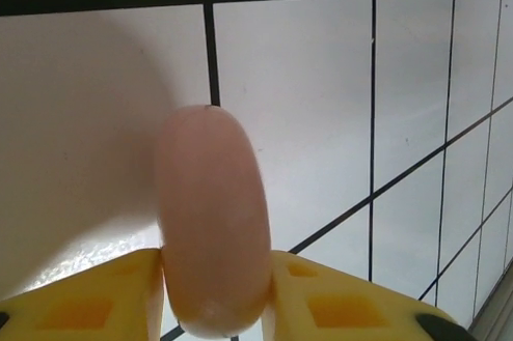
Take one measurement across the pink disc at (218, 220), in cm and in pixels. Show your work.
True size ≈ 2.0 cm
Opposite edges: (160, 227), (268, 215)
Size in the image = sqrt((268 - 160)^2 + (227 - 215)^2) = 109 px
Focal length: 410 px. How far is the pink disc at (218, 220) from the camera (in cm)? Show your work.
Distance from the camera = focal length * true size / size in the image = 410 * 2.0 / 109 = 7.5 cm
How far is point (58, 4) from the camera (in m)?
0.091
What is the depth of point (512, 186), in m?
0.418
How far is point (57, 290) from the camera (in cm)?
6.9
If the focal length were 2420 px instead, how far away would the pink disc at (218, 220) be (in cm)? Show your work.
Distance from the camera = focal length * true size / size in the image = 2420 * 2.0 / 109 = 44.4 cm
